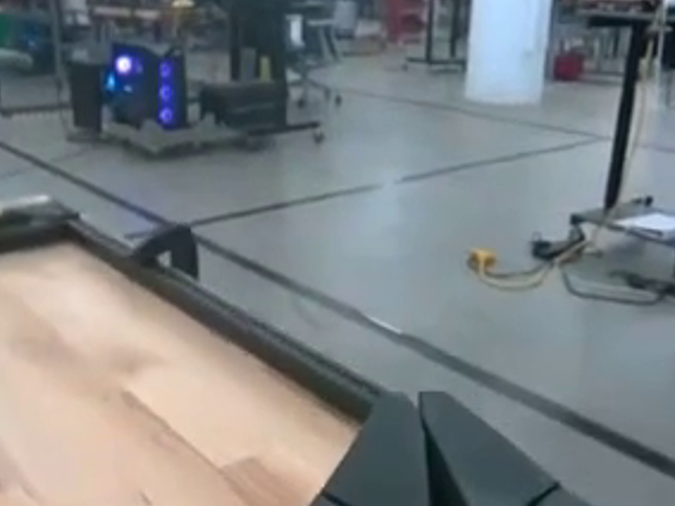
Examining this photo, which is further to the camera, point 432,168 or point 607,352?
point 432,168

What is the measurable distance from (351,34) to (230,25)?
1.152 metres

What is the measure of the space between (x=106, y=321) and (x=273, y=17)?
5175 mm

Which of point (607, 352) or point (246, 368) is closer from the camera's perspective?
point (246, 368)

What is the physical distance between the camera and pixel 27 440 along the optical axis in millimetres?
458

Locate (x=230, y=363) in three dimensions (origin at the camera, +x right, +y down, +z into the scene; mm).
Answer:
(-78, 81, 560)

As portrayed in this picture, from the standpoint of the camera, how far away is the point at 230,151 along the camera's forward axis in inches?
211.75

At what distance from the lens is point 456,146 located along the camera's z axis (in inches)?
215.88

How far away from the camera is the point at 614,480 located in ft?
6.352

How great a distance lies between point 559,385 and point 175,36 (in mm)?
3952

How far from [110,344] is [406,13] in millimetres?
5951

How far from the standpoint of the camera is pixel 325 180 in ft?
15.410

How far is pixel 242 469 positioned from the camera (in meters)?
0.438

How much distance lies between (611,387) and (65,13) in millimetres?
4730

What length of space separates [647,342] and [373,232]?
58.21 inches

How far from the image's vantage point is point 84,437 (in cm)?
46.2

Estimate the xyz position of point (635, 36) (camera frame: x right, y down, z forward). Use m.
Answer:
(1.252, -0.905, 3.310)

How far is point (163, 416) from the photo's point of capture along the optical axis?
0.489m

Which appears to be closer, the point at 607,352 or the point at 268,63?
the point at 607,352

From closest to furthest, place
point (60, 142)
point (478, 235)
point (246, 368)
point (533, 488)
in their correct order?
point (533, 488), point (246, 368), point (478, 235), point (60, 142)

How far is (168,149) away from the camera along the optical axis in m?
5.123

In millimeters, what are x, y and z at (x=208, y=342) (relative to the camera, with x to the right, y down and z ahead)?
(-99, 69, 589)

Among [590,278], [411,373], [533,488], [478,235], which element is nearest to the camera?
[533,488]
